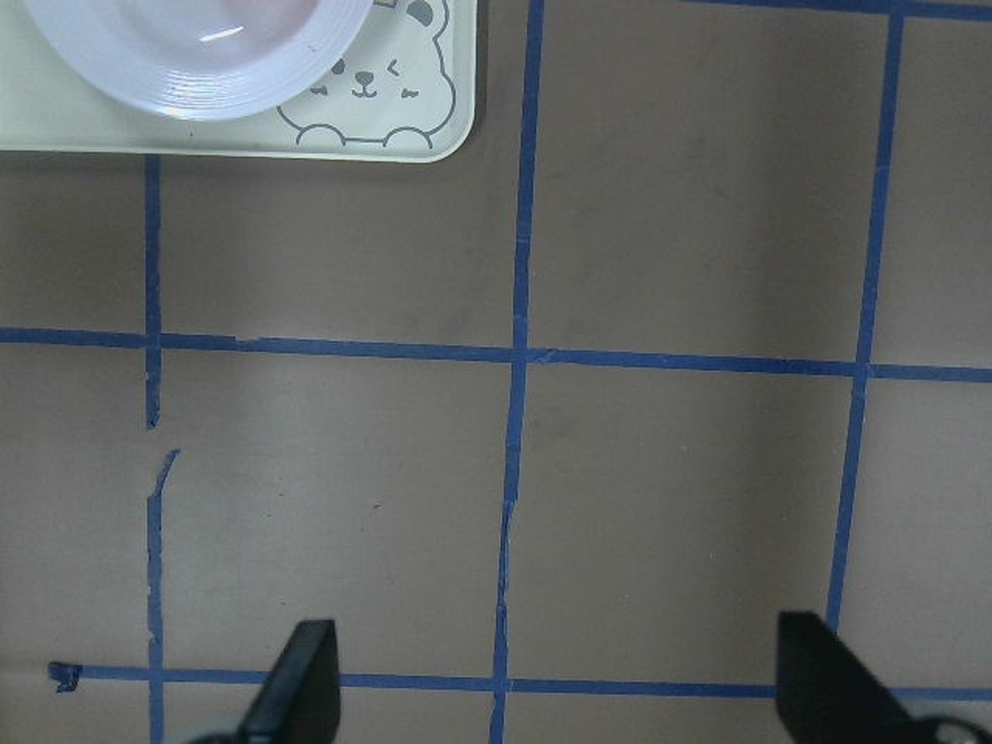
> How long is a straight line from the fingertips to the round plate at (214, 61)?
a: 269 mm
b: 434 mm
b: 434 mm
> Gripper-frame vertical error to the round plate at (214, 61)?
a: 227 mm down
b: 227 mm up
b: 227 mm up
